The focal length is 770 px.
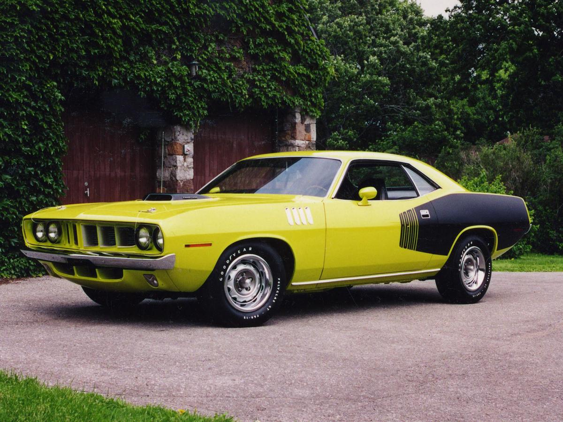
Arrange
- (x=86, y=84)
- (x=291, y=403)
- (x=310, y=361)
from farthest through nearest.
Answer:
1. (x=86, y=84)
2. (x=310, y=361)
3. (x=291, y=403)

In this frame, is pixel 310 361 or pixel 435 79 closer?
pixel 310 361

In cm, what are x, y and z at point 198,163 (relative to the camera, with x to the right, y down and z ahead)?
(-149, -85, 1383)

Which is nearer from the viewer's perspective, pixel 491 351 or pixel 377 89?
pixel 491 351

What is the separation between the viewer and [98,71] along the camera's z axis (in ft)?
37.1

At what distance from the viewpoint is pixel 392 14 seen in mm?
37094

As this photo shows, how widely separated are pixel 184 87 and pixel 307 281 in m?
6.65

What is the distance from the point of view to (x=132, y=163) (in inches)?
509

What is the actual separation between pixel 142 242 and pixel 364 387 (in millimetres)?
2310

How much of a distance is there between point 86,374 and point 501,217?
5456mm

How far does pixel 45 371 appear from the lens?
184 inches

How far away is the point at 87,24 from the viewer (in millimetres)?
11219

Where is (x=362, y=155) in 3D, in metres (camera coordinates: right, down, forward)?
(0.82, -0.56, 7.70)

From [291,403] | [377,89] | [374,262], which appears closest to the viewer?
[291,403]

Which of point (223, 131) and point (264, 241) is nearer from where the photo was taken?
point (264, 241)

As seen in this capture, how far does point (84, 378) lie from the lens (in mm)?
4508

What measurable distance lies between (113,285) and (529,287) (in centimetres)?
601

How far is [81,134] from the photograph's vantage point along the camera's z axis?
12.1m

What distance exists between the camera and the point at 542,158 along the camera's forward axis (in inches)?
896

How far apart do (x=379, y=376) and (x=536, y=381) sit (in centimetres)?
97

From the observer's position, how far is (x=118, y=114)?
12461 millimetres

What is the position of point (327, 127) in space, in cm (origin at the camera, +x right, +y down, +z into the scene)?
(216, -395, 3612)

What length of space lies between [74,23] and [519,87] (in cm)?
2109
